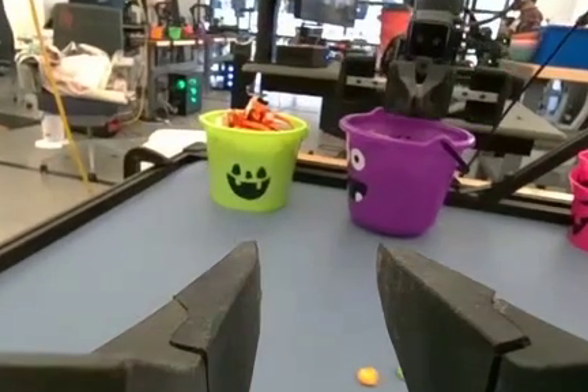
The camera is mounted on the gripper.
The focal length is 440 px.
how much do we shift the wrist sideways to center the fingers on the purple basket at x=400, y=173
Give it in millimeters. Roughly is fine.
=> Right 131 millimetres
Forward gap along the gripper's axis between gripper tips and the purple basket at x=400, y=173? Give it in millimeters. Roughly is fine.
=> ~395 millimetres
